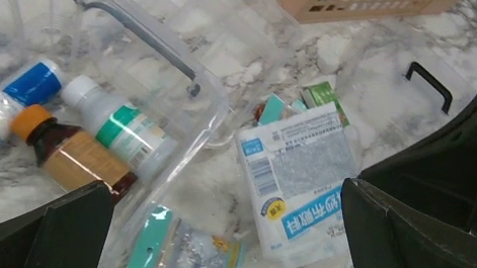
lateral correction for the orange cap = left
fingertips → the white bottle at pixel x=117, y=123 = 19.2 cm
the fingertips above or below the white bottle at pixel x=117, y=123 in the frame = below
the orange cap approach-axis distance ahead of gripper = 12.7 cm
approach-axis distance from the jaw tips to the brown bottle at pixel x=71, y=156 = 9.6 cm
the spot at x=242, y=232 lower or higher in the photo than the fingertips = lower
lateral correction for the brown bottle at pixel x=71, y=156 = 11.9 cm left
